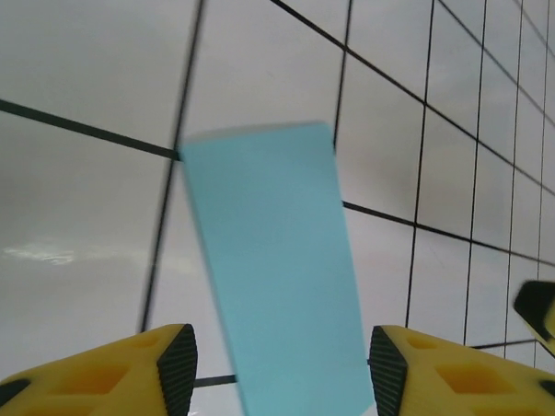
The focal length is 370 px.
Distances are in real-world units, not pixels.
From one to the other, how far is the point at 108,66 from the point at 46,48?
0.02 meters

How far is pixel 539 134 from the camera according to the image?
1.575 feet

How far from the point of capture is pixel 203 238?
0.556 ft

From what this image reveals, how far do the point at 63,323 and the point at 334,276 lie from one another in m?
0.15

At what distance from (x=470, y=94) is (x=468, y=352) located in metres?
0.34

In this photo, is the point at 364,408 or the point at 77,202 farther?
the point at 364,408

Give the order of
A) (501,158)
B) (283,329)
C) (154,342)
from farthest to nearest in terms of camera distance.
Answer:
1. (501,158)
2. (283,329)
3. (154,342)

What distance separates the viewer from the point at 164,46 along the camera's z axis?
0.16 m

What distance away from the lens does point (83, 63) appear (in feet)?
0.46

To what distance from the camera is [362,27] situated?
0.808 feet

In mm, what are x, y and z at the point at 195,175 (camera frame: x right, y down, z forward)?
(-38, -15, 167)

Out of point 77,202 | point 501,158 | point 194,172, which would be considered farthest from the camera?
point 501,158

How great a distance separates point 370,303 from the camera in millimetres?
246

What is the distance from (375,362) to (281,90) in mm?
152

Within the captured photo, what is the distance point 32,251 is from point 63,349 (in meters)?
0.04

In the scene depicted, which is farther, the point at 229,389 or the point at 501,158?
the point at 501,158

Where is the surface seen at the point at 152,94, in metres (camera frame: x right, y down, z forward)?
(-0.054, -0.049, 0.155)

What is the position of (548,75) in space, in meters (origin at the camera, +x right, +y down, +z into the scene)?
(0.382, -0.186, 0.508)

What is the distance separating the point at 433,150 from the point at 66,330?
28.5 centimetres

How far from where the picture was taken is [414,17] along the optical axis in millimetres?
289

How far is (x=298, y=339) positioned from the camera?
0.672 ft

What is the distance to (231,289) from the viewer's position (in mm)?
178
